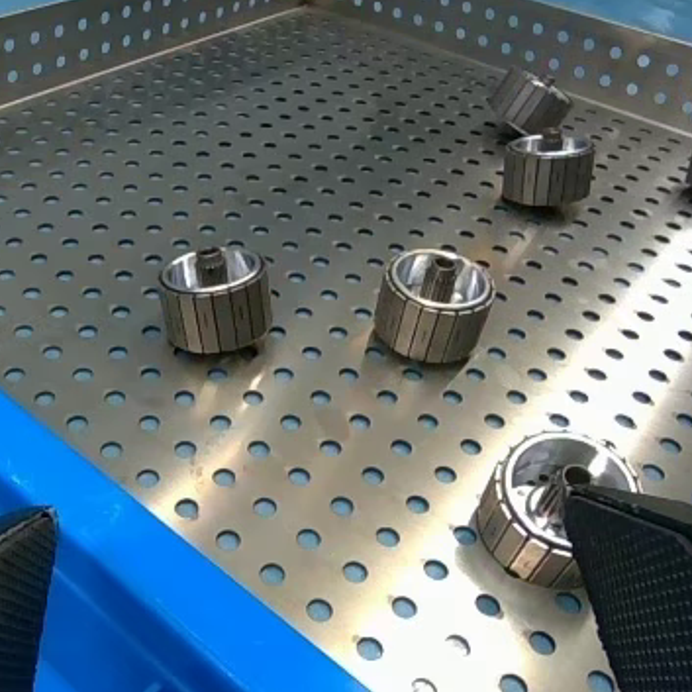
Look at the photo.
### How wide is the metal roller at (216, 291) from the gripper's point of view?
3.6 cm or so.

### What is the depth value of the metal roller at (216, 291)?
25.0 cm, roughly.

